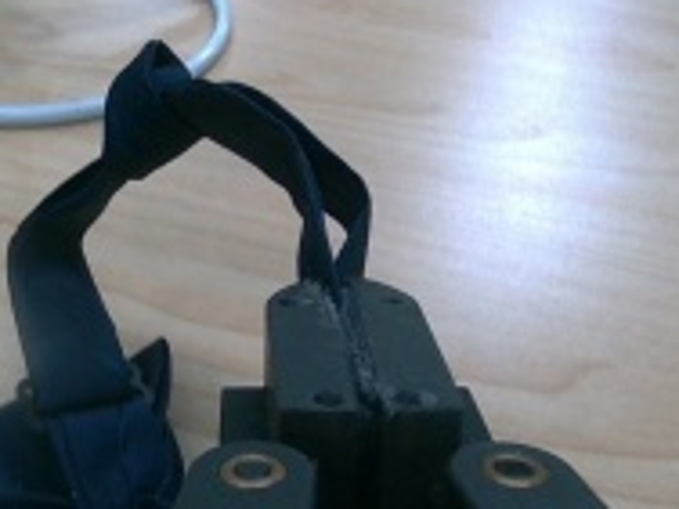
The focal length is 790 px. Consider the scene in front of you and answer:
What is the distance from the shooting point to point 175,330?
177 mm

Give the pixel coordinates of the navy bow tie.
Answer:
(106, 398)

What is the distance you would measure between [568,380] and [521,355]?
0.46 inches

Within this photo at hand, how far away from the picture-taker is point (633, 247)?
220mm

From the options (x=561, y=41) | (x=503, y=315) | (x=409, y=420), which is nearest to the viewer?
(x=409, y=420)

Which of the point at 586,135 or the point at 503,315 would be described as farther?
the point at 586,135

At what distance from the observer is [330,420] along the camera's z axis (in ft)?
0.266

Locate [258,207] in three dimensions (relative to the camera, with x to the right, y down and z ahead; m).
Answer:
(-0.022, -0.012, 0.212)

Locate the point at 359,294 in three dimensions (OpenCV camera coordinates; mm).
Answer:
(3, 6, 114)

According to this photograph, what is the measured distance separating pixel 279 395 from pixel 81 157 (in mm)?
157

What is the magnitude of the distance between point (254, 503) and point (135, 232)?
5.60 inches

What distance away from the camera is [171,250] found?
0.196 m

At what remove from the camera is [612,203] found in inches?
9.19

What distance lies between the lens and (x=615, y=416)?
17.6 cm

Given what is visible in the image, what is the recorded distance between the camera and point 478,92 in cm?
27.1

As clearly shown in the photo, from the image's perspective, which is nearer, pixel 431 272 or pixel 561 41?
pixel 431 272

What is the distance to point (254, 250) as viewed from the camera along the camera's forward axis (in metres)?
0.200

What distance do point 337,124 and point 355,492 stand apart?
0.176 meters
